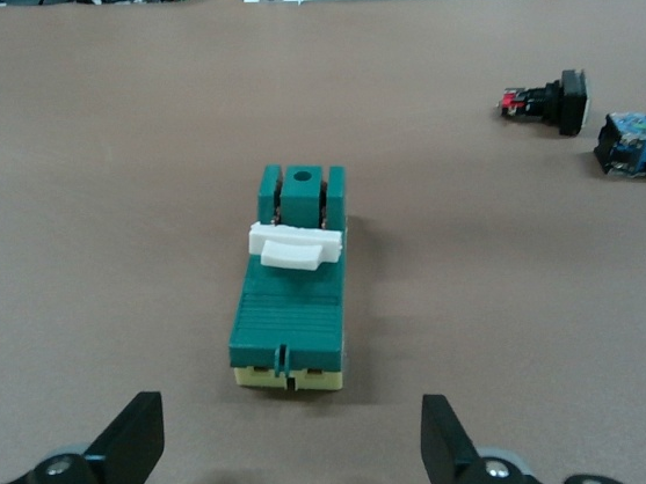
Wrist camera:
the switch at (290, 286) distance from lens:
188 millimeters
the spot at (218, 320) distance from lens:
214 millimeters
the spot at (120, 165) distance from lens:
322 millimeters
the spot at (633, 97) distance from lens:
394 millimeters
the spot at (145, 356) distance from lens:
198 millimeters
